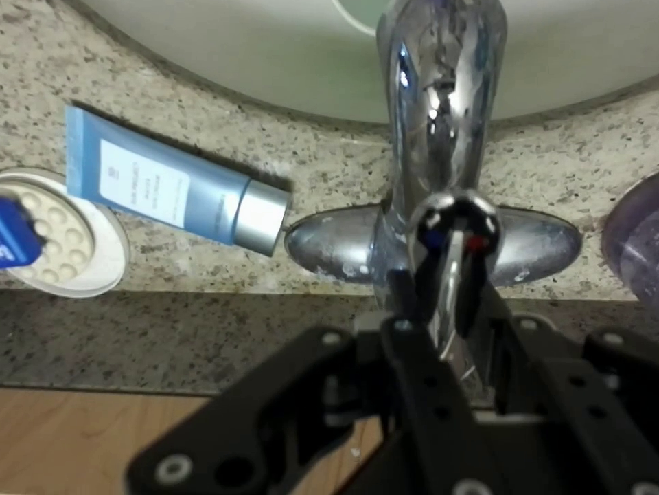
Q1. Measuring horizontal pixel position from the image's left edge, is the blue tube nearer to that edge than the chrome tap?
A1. Yes

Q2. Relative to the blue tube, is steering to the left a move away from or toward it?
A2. Toward

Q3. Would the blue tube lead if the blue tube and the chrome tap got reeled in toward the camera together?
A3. No

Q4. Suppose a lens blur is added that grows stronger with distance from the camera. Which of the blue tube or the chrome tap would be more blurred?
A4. The blue tube

